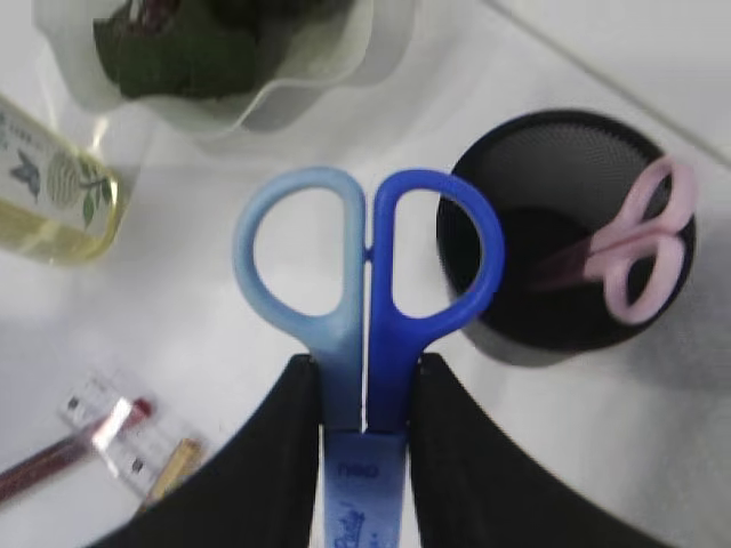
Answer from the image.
Need depth of pixel [372, 464] from the camera. Use cm. Answer: 11.6 centimeters
How far away from the viewer does pixel [387, 200] sit? Use cm. Answer: 10.6 centimeters
How far is pixel [343, 27] located from pixel [387, 200]? Use cm. Answer: 26.3 centimeters
Along the viewing direction, how far away is pixel [530, 396]? Use cm. Answer: 27.4 centimeters
How far does the camera sit from pixel [343, 27]? Use cm. Answer: 33.7 centimeters
Length of the straight line joining pixel [356, 175] and pixel [620, 437]? Use cm. Answer: 18.8 centimeters
how far is pixel [372, 464] from pixel [530, 396] in real life
Use cm. Answer: 17.8 centimeters
